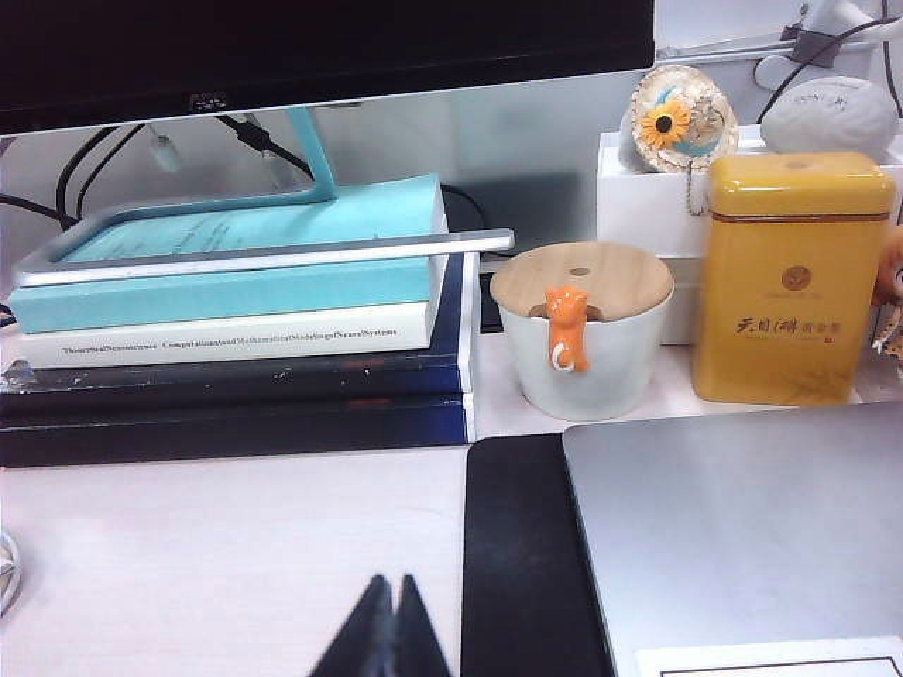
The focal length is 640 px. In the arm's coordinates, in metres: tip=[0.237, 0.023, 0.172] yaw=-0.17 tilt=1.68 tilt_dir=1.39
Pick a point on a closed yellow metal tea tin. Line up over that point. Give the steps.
Closed yellow metal tea tin: at (793, 275)
Going straight down, the gripper lands: below the picture
Offset right in the picture ≈ 0.174 m
Offset up in the picture ≈ 0.254 m
Picture right, in the arm's axes = (cos(yaw), sin(yaw)) = (cos(-0.17), sin(-0.17)) = (0.986, -0.169)
Picture up, in the arm's axes = (-sin(yaw), cos(yaw)) = (0.169, 0.986)
Move = offset right × picture right + offset up × picture up = 0.174 × (0.986, -0.169) + 0.254 × (0.169, 0.986) = (0.214, 0.221) m
New position = tip + move = (0.237, 0.023) + (0.214, 0.221) = (0.451, 0.244) m
Distance to move = √(0.214² + 0.221²) = 0.308 m
Lined up to begin with (within 0.02 m)? 0.308 ≥ 0.02, so no
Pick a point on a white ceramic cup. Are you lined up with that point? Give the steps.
White ceramic cup: at (621, 370)
Going straight down, the gripper lands: below the picture
Offset right in the picture ≈ 0.083 m
Offset up in the picture ≈ 0.247 m
Picture right, in the arm's axes = (cos(yaw), sin(yaw)) = (cos(-0.17), sin(-0.17)) = (0.986, -0.169)
Picture up, in the arm's axes = (-sin(yaw), cos(yaw)) = (0.169, 0.986)
Move = offset right × picture right + offset up × picture up = 0.083 × (0.986, -0.169) + 0.247 × (0.169, 0.986) = (0.124, 0.230) m
New position = tip + move = (0.237, 0.023) + (0.124, 0.230) = (0.361, 0.253) m
Distance to move = √(0.124² + 0.230²) = 0.261 m
Lined up (within 0.02 m)? 0.261 ≥ 0.02, so no
